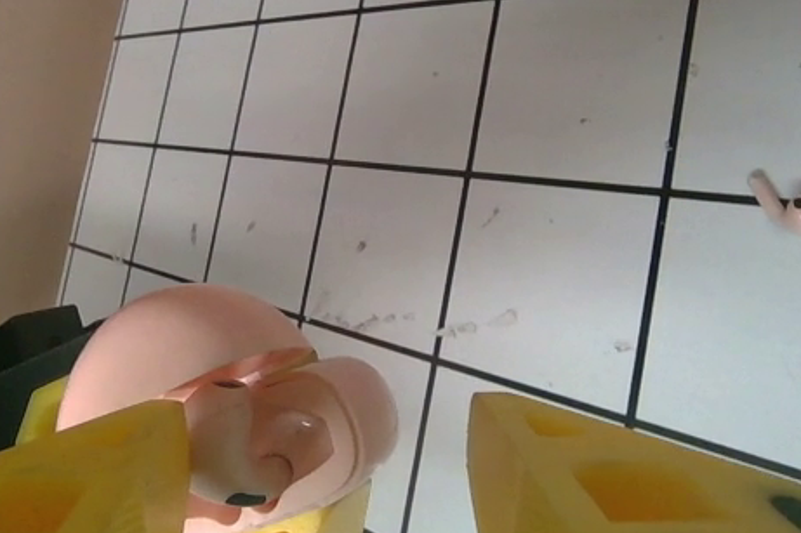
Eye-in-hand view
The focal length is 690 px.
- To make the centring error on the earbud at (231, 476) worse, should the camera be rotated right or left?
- Right
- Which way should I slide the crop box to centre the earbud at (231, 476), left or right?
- Left
